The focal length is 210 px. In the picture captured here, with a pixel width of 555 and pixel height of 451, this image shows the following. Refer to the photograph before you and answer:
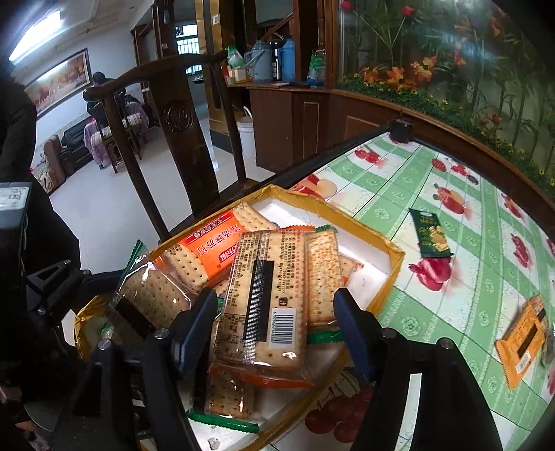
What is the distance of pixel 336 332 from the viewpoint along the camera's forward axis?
0.422ft

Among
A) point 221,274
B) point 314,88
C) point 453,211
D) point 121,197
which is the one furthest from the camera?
point 121,197

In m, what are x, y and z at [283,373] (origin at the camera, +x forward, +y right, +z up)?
(0.105, 0.005, -0.081)

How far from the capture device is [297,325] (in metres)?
0.12

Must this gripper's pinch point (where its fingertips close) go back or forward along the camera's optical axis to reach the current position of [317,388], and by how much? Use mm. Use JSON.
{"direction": "back", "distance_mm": 24}

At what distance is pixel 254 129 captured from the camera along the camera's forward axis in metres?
1.54

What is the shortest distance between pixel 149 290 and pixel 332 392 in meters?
0.17

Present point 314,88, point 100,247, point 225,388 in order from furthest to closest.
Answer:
point 100,247 → point 314,88 → point 225,388

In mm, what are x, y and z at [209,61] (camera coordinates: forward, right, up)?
(455, -194, 511)

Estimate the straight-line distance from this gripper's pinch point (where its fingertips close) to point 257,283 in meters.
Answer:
0.02

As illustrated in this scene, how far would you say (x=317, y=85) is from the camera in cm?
112.8

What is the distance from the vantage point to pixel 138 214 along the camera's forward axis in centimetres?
148.7

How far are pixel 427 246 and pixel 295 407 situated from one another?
0.23 metres

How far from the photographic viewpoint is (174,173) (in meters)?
1.88

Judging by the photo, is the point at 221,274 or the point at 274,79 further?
the point at 274,79

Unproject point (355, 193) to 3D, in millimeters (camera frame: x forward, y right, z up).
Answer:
(301, 120, 61)

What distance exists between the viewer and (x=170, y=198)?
5.200 ft

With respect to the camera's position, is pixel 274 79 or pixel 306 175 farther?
pixel 274 79

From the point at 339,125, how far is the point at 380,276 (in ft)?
4.21

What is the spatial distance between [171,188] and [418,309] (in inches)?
75.02

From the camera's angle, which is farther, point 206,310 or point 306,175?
point 306,175

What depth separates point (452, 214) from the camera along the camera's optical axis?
265 mm

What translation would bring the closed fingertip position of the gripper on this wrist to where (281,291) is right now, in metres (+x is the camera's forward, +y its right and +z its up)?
(0.006, 0.003, -0.001)

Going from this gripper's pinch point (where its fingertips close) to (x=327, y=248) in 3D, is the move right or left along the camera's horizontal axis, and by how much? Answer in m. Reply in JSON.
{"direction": "right", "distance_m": 0.042}

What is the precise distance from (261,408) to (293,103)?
4.653ft

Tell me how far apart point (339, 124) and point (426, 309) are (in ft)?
4.30

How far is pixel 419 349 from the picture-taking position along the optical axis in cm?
6.4
